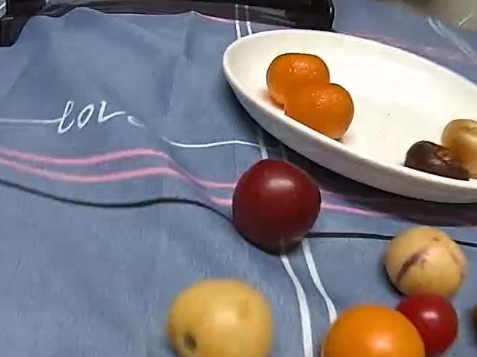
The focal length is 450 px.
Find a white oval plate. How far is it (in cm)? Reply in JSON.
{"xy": [405, 98], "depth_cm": 38.9}
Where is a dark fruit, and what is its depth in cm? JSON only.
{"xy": [275, 197], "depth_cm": 20.2}
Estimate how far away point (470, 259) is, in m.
0.242
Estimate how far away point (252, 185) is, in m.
0.205
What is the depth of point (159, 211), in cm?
22.1
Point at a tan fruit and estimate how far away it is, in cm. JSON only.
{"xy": [421, 259], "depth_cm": 20.2}
